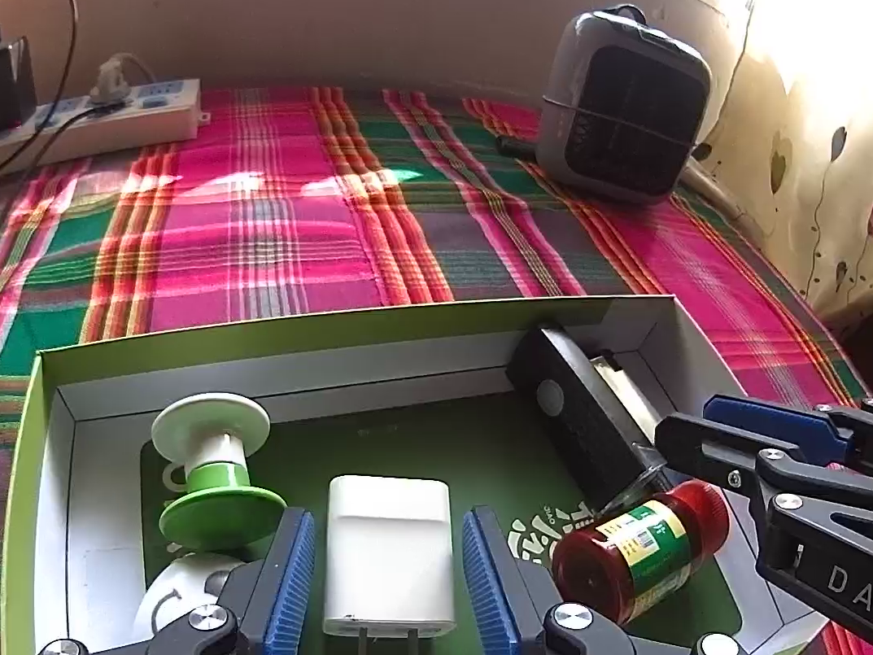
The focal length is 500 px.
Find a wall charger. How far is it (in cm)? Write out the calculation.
Pixel: (390, 555)
Endpoints: (324, 580), (453, 585)
Span in pixels = √((453 - 324)² + (585 - 580)²) = 129 px
Actual span ≈ 3.1 cm
Distance from the camera = focal length · actual span / span in pixels = 500 · 3.1 / 129 = 12.0 cm
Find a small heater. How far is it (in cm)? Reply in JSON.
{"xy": [622, 103], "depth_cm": 26.1}
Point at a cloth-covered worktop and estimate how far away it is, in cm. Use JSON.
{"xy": [304, 229], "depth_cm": 23.0}
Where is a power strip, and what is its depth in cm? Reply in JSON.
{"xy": [61, 135], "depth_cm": 25.2}
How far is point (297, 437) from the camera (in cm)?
15.9
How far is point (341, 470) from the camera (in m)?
0.153
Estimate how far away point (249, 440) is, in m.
0.131
